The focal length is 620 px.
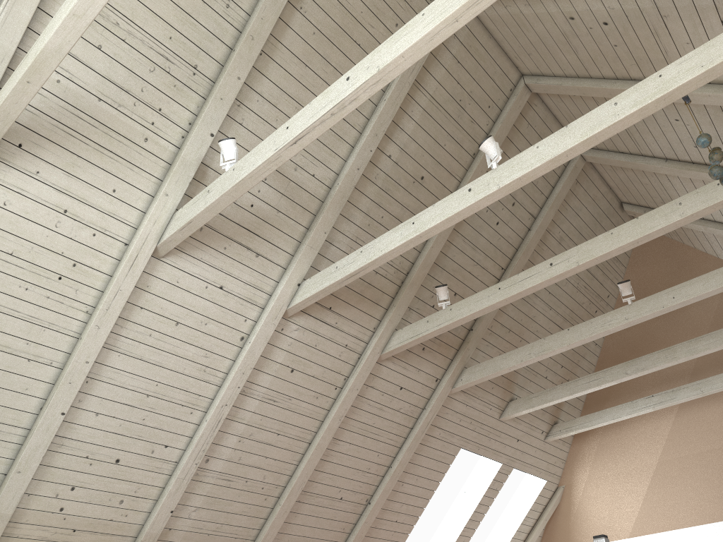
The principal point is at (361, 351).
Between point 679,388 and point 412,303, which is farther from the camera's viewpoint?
point 679,388

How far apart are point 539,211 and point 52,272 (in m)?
2.34

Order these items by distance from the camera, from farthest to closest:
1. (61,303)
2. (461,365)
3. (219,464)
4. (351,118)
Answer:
(461,365)
(219,464)
(351,118)
(61,303)

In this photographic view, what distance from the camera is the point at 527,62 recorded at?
270cm

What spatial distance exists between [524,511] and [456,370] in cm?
173

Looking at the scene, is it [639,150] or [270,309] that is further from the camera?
[639,150]

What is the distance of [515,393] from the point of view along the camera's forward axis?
3.79 m

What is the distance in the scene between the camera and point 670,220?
2.20m

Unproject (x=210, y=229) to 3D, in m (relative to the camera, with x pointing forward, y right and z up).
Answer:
(2.26, -0.55, 0.44)

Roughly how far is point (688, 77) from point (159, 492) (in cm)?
235

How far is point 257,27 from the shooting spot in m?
2.03

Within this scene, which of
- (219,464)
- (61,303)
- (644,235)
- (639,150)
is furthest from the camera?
(639,150)

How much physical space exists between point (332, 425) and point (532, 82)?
5.91 ft

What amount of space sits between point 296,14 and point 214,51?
0.33 metres

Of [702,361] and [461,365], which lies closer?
[461,365]

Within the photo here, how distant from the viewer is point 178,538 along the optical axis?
9.00ft

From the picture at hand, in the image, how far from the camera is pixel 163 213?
2.10m

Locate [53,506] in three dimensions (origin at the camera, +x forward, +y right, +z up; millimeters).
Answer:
(2338, -1160, -583)

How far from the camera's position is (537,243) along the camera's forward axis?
3350 mm

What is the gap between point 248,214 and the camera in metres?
2.32

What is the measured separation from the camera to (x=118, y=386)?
2.30m

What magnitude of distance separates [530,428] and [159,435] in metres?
2.48

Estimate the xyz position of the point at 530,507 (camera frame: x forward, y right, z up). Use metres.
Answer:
(4.48, 1.22, -1.13)
